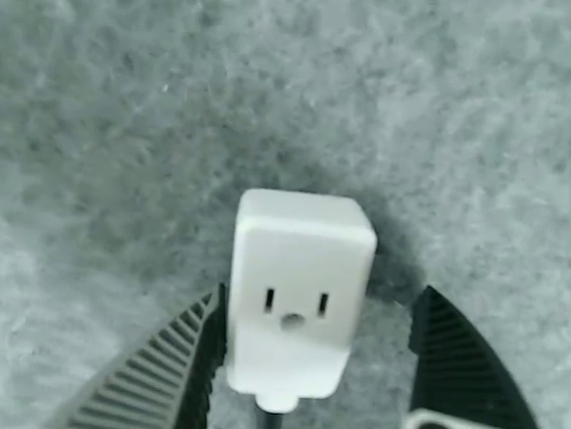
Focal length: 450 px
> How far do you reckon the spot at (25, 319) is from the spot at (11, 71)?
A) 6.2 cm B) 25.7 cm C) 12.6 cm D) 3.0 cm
A)
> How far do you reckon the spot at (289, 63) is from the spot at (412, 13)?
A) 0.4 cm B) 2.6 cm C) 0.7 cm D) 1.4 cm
B)
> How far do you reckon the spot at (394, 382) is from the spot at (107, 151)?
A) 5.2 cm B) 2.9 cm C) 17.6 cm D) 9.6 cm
D)
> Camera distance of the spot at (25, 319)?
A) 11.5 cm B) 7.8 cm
A)
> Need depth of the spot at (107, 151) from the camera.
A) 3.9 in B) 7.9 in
A)
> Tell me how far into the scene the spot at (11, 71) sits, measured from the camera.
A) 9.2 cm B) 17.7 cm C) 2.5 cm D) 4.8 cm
A)
